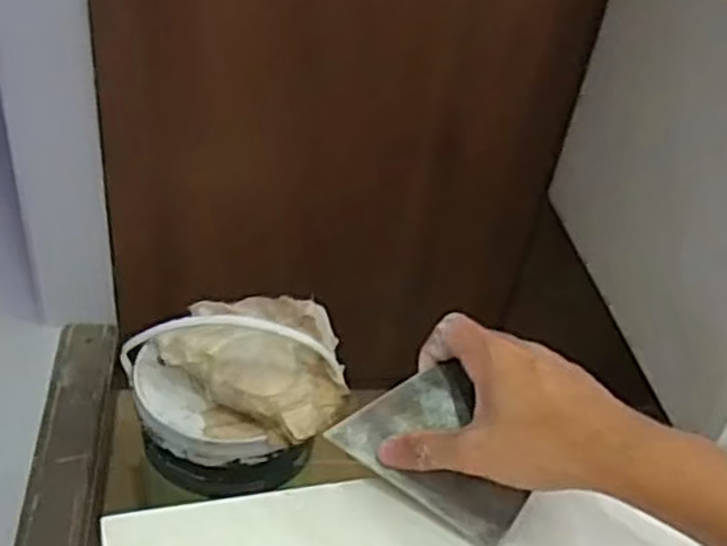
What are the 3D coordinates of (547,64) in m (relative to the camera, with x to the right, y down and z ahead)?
(0.163, -0.187, 0.810)

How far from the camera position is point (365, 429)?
493mm

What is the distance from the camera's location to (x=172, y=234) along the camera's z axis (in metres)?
0.865

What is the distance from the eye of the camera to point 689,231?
2.075 feet

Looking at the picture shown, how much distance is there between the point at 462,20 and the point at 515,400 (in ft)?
1.453

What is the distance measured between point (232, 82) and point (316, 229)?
0.176m

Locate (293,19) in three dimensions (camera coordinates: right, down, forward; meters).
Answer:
(-0.067, -0.225, 0.765)

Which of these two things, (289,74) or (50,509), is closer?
(50,509)

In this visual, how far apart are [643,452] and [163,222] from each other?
0.591m

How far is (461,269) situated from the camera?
942 mm

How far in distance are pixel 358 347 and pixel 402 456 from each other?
471mm

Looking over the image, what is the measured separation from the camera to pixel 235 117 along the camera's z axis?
80.5 cm

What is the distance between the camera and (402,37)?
30.69 inches

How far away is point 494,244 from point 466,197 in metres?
0.067

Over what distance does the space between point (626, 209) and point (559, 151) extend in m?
0.150

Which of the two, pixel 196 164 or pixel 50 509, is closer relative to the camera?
pixel 50 509

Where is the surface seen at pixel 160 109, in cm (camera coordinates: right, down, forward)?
(-19.6, -15.5, 79.1)

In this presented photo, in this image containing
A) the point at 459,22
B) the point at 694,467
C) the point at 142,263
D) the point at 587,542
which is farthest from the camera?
the point at 142,263

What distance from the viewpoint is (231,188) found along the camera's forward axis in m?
0.846

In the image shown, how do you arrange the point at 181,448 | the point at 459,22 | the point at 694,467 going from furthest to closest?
the point at 459,22 → the point at 181,448 → the point at 694,467

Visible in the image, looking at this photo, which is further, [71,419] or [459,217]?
[459,217]

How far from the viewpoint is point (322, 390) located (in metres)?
0.719

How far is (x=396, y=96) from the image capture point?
81.2 centimetres
